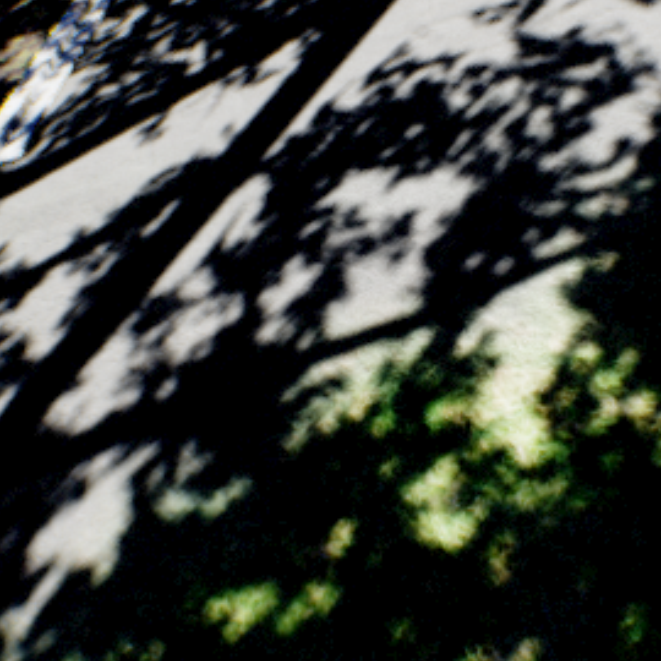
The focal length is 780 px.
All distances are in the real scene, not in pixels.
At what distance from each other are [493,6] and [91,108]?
452cm

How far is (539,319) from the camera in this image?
494cm

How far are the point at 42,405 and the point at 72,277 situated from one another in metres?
1.30

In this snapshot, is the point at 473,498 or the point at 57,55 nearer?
the point at 473,498

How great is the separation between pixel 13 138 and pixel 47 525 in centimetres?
492

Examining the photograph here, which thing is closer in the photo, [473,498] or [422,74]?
[473,498]

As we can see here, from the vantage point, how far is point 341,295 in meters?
5.75

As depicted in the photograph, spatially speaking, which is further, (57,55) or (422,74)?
(57,55)

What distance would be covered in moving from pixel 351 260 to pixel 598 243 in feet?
6.06

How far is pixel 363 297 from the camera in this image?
5.66m

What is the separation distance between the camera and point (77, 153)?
8.37m

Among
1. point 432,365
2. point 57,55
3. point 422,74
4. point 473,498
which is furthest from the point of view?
point 57,55

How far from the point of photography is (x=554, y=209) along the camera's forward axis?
17.8ft

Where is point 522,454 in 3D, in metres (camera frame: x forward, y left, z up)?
(4.47, -1.12, -0.69)

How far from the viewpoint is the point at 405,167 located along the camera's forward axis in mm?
6312

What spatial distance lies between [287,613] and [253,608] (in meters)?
0.22

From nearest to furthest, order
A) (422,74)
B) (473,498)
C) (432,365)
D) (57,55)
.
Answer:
(473,498) < (432,365) < (422,74) < (57,55)

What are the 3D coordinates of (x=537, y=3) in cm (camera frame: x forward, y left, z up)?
(699, -198, 313)

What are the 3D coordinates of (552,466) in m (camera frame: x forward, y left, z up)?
(4.36, -1.26, -0.75)

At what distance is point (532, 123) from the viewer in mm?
6042

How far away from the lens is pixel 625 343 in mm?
4593

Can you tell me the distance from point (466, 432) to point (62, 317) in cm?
372

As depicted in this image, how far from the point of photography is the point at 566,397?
4554 millimetres
